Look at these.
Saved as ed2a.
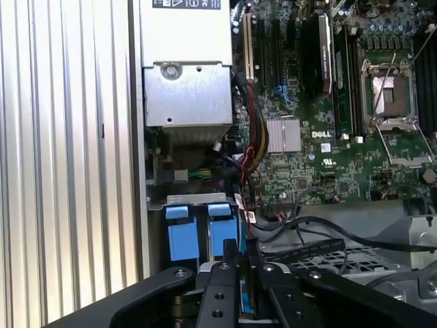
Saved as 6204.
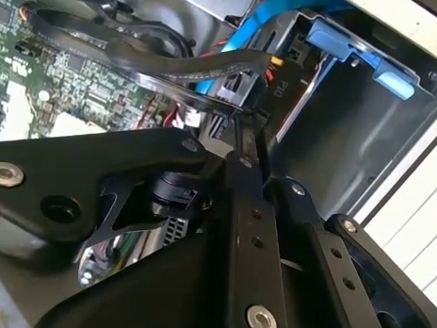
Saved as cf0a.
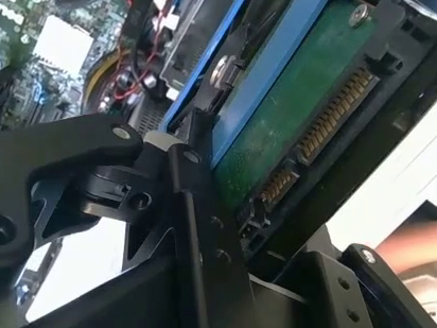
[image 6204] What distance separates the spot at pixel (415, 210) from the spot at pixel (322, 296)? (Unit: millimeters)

My estimate is 323 mm.

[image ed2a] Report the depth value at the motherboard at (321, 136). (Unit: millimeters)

357 mm, roughly.

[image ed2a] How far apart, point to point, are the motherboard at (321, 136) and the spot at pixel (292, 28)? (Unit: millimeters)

Estimated: 147 mm.

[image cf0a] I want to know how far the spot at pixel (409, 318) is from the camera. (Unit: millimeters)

It's 101 mm away.

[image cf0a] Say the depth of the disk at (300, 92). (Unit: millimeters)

Maybe 108 mm.

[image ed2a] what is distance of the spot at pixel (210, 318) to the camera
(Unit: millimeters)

75 mm, roughly.

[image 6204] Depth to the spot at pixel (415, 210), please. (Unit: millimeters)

355 mm from the camera.

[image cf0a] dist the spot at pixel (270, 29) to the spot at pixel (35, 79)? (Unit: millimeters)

Somewhere around 339 mm.

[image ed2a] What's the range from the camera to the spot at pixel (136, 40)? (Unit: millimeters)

It's about 189 mm away.

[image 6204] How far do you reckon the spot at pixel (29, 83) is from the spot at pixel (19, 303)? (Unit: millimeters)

Around 279 mm, point to point.

